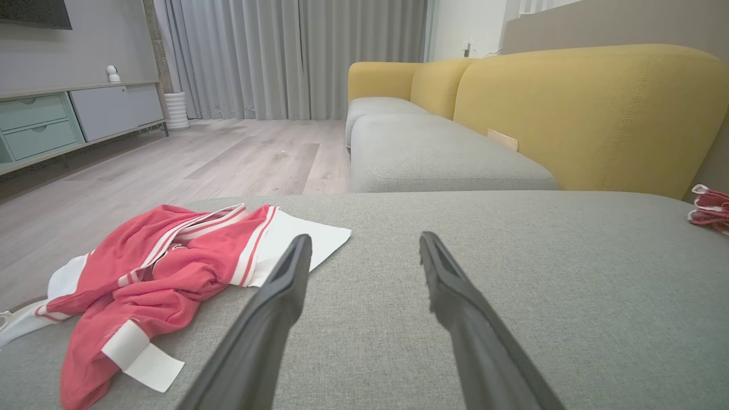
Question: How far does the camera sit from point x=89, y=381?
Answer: 18.2 centimeters

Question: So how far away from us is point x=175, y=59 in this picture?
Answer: 328.1 centimeters

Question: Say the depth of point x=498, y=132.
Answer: 116.2 centimeters

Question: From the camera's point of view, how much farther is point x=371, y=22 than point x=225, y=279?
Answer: 305.5 centimeters

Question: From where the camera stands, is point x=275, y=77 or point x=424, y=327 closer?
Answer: Point x=424, y=327

